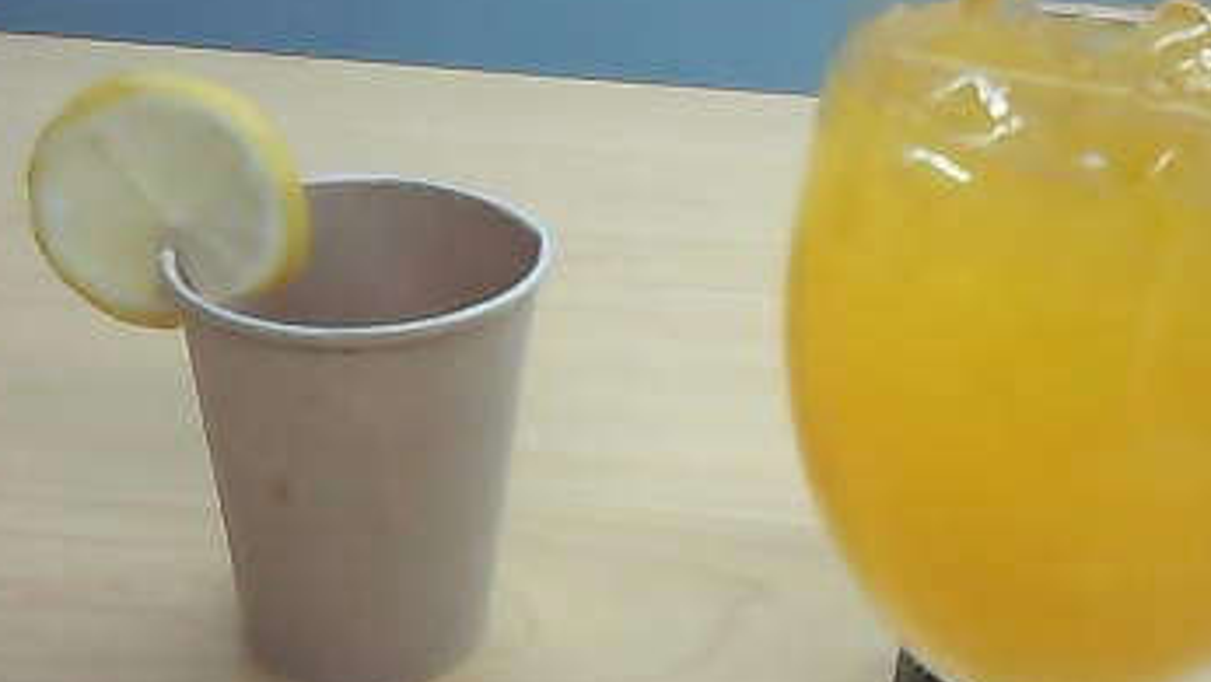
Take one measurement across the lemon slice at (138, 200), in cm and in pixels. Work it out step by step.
Real span ≈ 5.3 cm
Opposite edges: (35, 239), (284, 147)
Span in the image = √((284 - 35)² + (239 - 147)²) = 265 px
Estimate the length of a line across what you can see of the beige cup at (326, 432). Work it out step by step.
Real span ≈ 10.9 cm
Opposite edges: (285, 674), (371, 178)
Span in the image = √((371 - 285)² + (674 - 178)²) = 503 px
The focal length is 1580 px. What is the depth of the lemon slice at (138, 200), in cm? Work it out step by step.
Distance from the camera = focal length · real span / span in the image = 1580 · 5.3 / 265 = 31.6 cm
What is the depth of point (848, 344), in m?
0.18
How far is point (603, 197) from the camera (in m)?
0.59
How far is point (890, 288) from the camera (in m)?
0.17
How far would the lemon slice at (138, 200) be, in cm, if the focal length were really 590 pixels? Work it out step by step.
Distance from the camera = focal length · real span / span in the image = 590 · 5.3 / 265 = 11.8 cm
